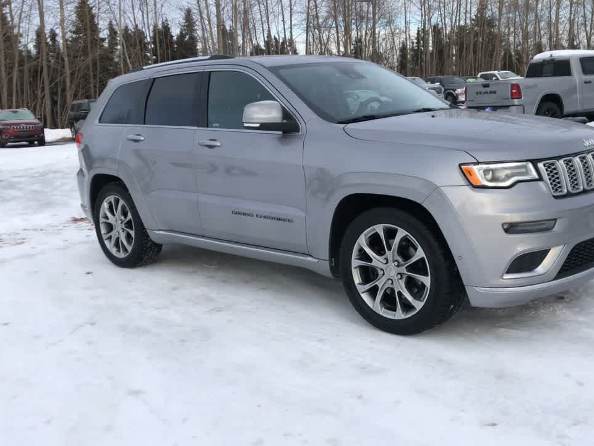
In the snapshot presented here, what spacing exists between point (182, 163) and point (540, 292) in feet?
9.35

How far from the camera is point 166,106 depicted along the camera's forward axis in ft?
18.8

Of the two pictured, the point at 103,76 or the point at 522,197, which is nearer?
the point at 522,197

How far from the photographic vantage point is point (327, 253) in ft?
14.7

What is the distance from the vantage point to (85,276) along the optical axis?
19.9 feet

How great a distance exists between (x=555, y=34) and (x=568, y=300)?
49249mm

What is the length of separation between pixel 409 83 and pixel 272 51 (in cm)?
5103

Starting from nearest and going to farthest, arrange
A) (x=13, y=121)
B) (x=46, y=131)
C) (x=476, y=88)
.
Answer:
(x=476, y=88)
(x=13, y=121)
(x=46, y=131)

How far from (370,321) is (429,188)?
3.23ft

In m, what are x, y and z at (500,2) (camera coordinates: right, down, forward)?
(15.38, -16.64, 51.97)

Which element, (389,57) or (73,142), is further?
(389,57)

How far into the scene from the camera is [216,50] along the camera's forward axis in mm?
42440

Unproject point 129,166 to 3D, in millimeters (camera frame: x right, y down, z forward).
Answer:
(-1424, -477, 5905)

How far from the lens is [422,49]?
7122 cm

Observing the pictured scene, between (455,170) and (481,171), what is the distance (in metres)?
0.14

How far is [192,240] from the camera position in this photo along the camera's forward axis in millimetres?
5491

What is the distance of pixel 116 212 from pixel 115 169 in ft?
1.42

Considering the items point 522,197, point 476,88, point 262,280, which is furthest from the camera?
point 476,88

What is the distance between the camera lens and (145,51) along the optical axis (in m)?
61.5

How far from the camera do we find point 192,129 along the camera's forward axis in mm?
5386

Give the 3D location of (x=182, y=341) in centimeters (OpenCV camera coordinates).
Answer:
(-71, 74, 434)

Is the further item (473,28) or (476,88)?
(473,28)

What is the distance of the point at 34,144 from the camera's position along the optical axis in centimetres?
3058
